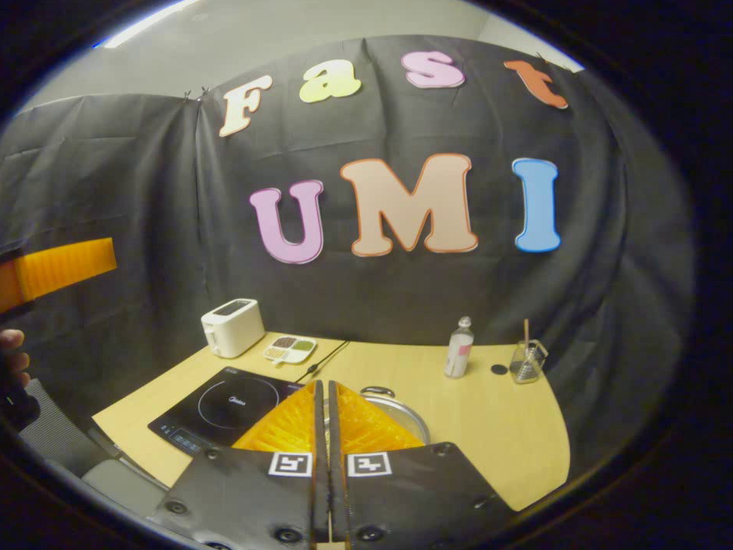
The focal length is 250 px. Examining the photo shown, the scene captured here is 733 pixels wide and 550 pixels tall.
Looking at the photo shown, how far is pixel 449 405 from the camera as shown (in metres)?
0.502

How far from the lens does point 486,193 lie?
630mm

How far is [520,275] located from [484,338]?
0.859 ft

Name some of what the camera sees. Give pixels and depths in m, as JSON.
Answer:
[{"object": "table", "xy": [503, 429], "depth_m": 0.383}, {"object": "stick", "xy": [526, 331], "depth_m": 0.590}, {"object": "cooktop", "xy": [221, 405], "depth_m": 0.406}, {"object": "white toaster", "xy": [232, 326], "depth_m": 0.698}, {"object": "small divided dish", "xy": [290, 349], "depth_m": 0.747}, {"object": "small bottle", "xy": [459, 348], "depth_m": 0.591}]

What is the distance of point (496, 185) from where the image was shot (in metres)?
0.616

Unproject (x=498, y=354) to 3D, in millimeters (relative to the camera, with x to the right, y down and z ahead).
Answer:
(439, 283, 687)

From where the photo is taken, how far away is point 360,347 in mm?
802

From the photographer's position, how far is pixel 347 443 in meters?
0.078

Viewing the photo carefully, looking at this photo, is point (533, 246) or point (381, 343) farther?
point (381, 343)

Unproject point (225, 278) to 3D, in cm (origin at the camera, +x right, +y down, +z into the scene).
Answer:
(-58.6, 1.4, 91.5)

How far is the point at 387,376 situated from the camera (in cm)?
63.9

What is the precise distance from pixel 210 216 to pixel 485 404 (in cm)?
119.5

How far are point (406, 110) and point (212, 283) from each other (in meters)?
1.081

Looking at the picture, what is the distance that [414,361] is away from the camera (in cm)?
70.9

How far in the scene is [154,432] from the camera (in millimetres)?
266

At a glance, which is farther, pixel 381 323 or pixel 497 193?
pixel 381 323

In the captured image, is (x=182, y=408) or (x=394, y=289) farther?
(x=394, y=289)

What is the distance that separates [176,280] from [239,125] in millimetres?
790
